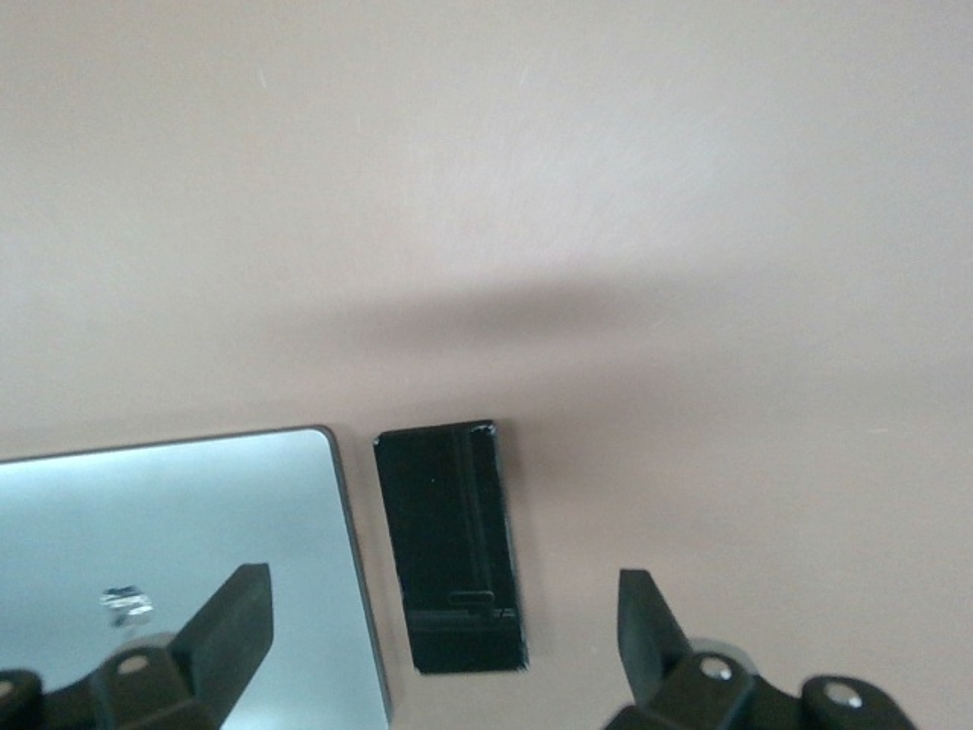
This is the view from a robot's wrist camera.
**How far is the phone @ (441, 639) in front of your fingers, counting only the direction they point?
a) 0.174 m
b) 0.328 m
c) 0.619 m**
a) 0.174 m

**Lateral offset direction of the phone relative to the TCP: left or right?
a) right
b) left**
b) left

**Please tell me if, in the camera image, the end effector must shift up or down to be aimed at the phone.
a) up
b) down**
b) down

